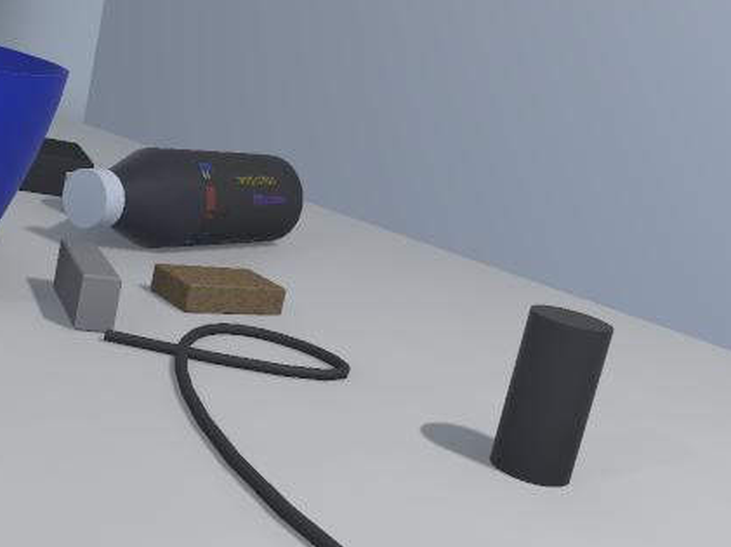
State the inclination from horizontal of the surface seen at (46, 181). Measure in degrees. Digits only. 90
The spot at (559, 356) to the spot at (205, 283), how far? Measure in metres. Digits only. 0.182
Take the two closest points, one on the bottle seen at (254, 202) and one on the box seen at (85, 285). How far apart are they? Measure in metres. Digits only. 0.067
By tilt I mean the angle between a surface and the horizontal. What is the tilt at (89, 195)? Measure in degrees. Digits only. 90
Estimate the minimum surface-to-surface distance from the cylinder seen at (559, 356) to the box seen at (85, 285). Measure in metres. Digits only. 0.153
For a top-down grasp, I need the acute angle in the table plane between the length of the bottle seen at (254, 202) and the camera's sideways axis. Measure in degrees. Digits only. 60
